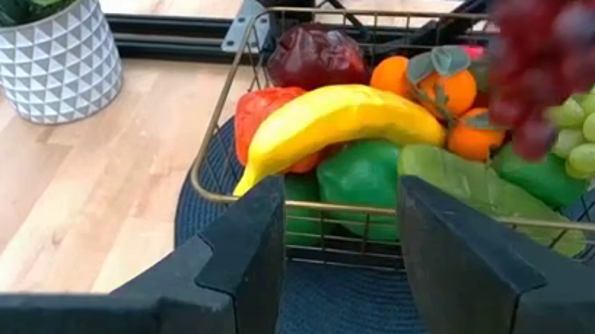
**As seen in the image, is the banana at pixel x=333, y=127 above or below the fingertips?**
Above.

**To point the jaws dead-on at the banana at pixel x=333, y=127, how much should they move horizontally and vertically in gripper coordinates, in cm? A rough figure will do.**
1 cm to the right and 5 cm down.

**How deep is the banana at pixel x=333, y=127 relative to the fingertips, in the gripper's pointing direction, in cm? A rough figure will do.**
18 cm.

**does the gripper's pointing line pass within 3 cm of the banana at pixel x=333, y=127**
No.

